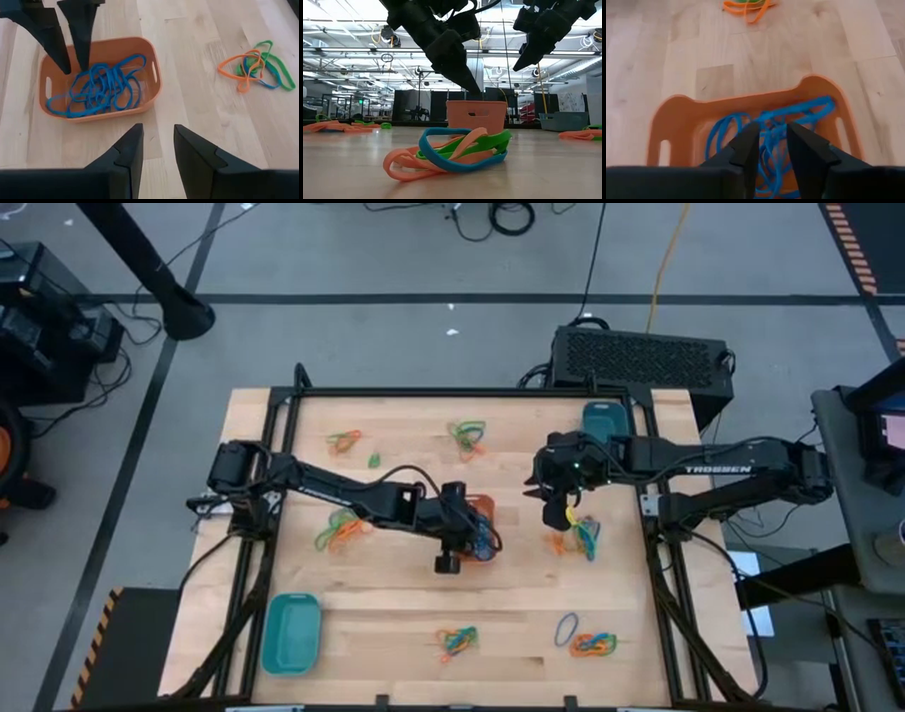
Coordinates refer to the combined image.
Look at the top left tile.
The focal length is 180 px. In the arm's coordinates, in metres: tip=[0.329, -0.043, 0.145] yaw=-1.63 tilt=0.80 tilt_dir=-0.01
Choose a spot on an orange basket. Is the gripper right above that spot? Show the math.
Orange basket: at (153, 61)
Going straight down, the gripper lands at: (156, 160)
Error right in the image: about -0.002 m
Error up in the image: about 0.127 m
Image right, in the arm's axes = (cos(yaw), sin(yaw)) = (cos(-1.63), sin(-1.63)) = (-0.059, -0.998)
Image up, in the arm's axes = (-sin(yaw), cos(yaw)) = (0.998, -0.059)
Move = error right * image right + error up * image up = -0.002 * (-0.059, -0.998) + 0.127 * (0.998, -0.059) = (0.127, -0.005) m
New position = tip + move = (0.329, -0.043) + (0.127, -0.005) = (0.456, -0.048) m
Distance to move = sqrt(0.127^2 + (-0.005)^2) = 0.127 m
Lined up (within 0.02 m)? 0.127 >= 0.02, so no
